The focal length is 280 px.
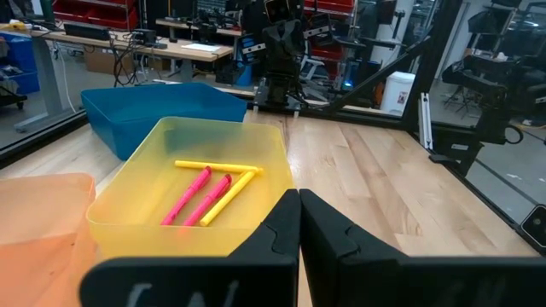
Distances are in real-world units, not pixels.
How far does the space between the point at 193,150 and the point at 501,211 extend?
50.6cm

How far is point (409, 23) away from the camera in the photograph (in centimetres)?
425.1

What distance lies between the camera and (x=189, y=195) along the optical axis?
14.15 inches

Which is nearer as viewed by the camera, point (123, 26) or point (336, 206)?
point (336, 206)

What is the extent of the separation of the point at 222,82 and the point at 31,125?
1.72 meters

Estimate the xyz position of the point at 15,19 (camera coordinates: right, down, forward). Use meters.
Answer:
(-1.895, -1.001, 2.004)

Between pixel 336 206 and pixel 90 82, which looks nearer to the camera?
pixel 336 206

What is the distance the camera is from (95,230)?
0.22 m

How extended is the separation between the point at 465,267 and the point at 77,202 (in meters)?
0.34

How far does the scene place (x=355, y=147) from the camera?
60.3cm

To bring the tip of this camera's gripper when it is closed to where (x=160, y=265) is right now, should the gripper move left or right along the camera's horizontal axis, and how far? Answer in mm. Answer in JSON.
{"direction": "left", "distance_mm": 24}

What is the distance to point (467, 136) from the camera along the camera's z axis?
29.64 inches

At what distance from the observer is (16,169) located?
1.230ft

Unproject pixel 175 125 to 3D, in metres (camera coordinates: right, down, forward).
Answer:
(-0.160, -0.049, 0.442)

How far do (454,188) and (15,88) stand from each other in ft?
12.08

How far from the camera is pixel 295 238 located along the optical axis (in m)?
0.07

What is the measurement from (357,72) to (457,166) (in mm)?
3916

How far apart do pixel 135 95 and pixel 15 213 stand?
0.35 meters

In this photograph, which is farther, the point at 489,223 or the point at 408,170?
the point at 408,170

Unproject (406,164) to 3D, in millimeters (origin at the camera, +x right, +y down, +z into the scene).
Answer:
(268, 16, 561)

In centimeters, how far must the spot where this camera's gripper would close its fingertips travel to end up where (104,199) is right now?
22.0

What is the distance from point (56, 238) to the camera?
27.9 cm

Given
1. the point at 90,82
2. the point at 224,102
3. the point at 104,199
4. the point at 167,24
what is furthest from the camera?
the point at 167,24

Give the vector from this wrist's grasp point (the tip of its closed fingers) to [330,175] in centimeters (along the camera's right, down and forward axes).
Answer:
(8.5, 1.4, 36.7)

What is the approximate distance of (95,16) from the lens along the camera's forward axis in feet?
14.82

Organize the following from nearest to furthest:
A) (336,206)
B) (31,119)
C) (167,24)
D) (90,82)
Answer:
(336,206), (31,119), (90,82), (167,24)

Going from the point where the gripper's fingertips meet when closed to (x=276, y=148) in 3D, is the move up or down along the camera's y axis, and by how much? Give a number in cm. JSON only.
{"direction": "up", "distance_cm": 3.1}
